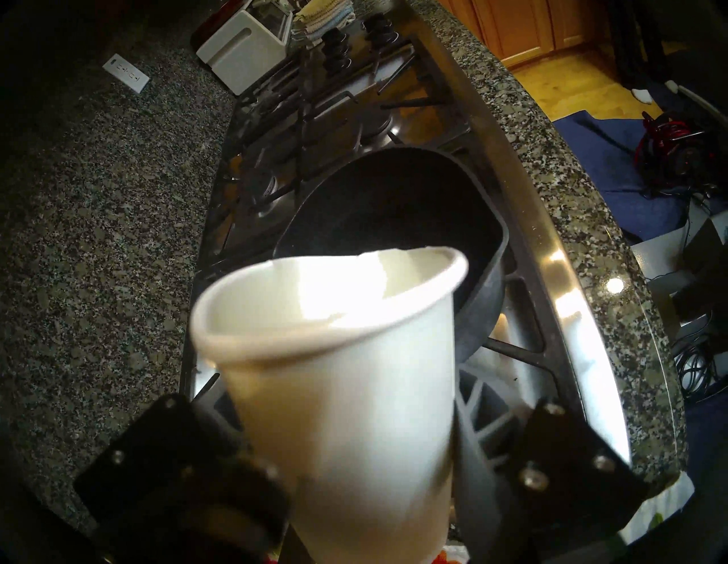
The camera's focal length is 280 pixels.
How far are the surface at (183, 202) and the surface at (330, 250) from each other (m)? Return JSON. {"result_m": 0.484}
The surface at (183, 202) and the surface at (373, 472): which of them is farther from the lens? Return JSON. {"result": "surface at (183, 202)"}
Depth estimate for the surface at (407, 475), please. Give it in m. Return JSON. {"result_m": 0.068}
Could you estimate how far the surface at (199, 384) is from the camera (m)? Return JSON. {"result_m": 0.363}
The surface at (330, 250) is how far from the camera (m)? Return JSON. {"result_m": 0.245}
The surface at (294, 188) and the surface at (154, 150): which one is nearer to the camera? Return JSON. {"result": "surface at (294, 188)"}
